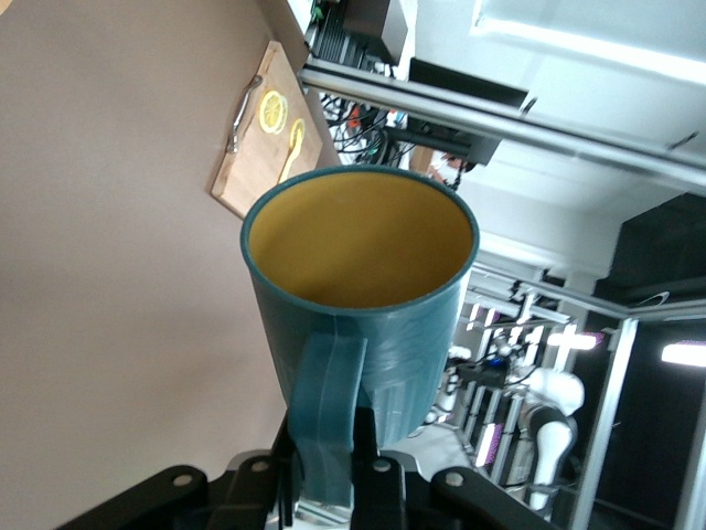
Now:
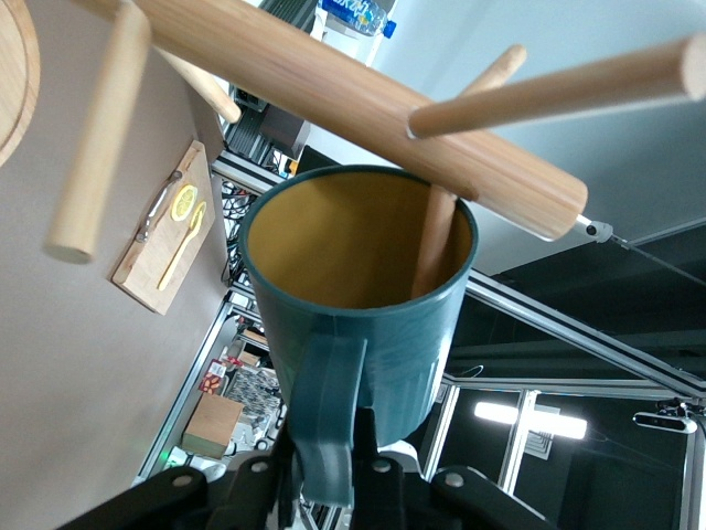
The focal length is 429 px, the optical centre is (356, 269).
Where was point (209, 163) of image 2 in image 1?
[295, 72]
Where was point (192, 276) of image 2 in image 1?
hidden
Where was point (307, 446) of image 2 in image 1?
on the gripper
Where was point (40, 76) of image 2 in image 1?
out of view
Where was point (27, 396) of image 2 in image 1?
[148, 302]
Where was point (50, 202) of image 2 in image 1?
[102, 80]
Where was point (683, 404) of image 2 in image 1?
out of view
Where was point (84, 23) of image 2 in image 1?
out of view
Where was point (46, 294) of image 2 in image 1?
[135, 192]
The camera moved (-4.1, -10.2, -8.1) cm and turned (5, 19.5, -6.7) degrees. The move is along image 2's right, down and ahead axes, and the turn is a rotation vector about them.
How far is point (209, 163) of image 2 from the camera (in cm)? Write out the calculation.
Match in image 1: (295, 72)
Lens distortion: small
With the camera's turn undone = (295, 72) rotated by (-5, -19.5, 6.7) degrees = (162, 83)
Parallax in y = 83 − 163 = -80 px
Pixels from centre = 83 − 269 = -186 px
Depth = (focal length × move down − pixels from centre × move ahead) / parallax = (429 × (-10.2) − (-186) × (-8.1)) / (-80) = (-4375.8 − 1506.6) / (-80) = -5882.4 / (-80) = 73.5 cm
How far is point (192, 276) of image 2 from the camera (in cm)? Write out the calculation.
Match in image 1: hidden, so can't triangulate
Depth by eye ≈ 104.5 cm
